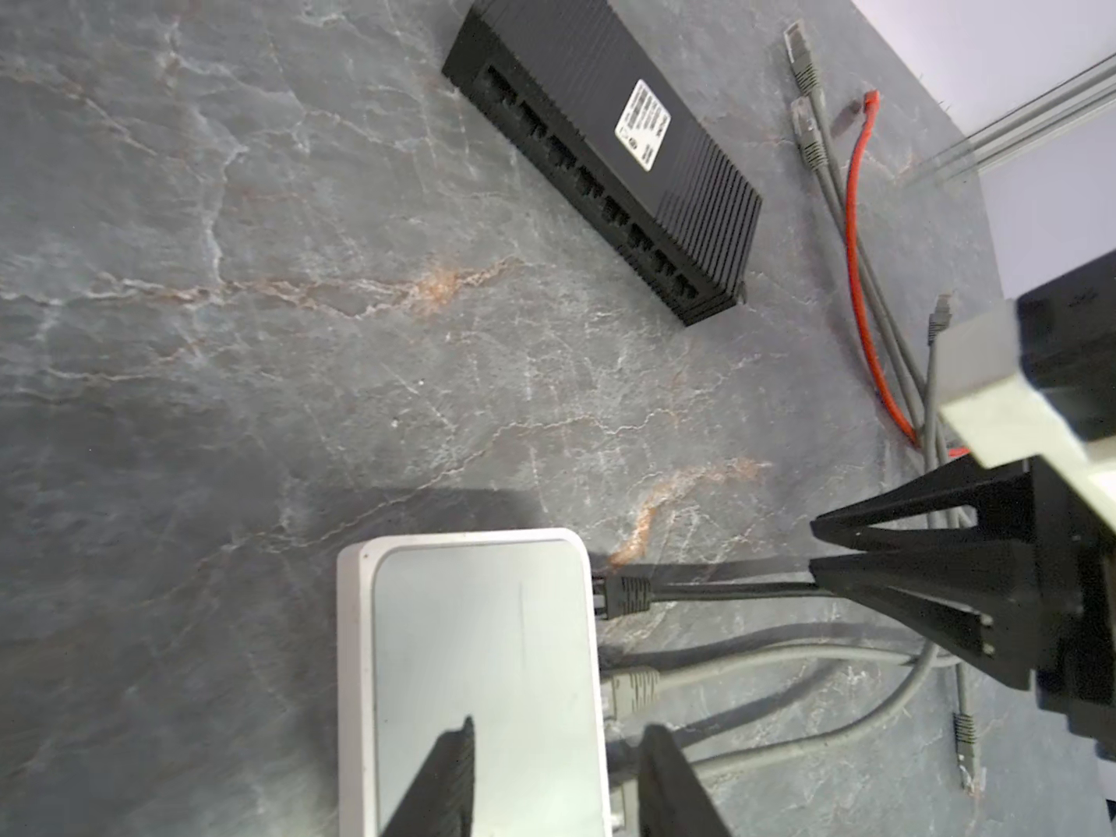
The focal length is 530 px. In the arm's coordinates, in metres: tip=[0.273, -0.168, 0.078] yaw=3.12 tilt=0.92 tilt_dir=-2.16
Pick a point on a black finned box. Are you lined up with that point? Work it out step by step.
Black finned box: at (545, 63)
Spot straight below the gripper: (403, 712)
Offset right in the image ~ 0.024 m
Offset up in the image ~ 0.197 m
Image right, in the arm's axes = (cos(yaw), sin(yaw)) = (cos(3.12), sin(3.12)) = (-1.000, 0.022)
Image up, in the arm's axes = (-sin(yaw), cos(yaw)) = (-0.022, -1.000)
Move = offset right * image right + offset up * image up = 0.024 * (-1.000, 0.022) + 0.197 * (-0.022, -1.000) = (-0.028, -0.196) m
Target = tip + move = (0.273, -0.168) + (-0.028, -0.196) = (0.245, -0.364) m
Length of the move = sqrt((-0.028)**2 + (-0.196)**2) = 0.198 m
Lined up (within 0.02 m)? 0.198 >= 0.02, so no
